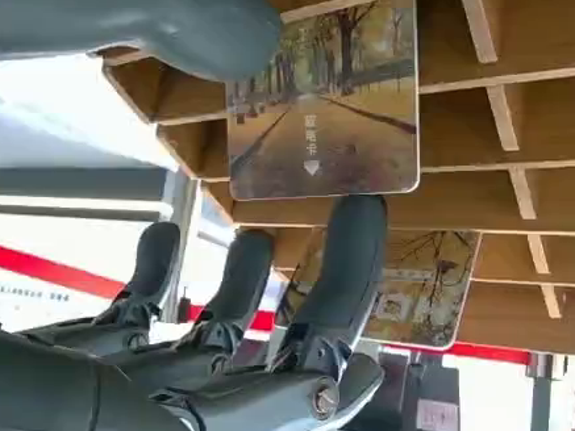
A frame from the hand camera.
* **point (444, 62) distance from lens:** 12.9 centimeters.
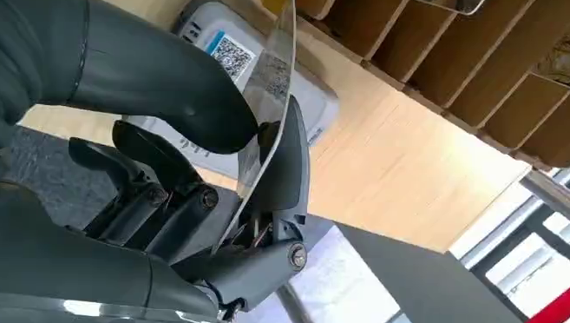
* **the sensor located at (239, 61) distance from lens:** 20.5 centimeters.
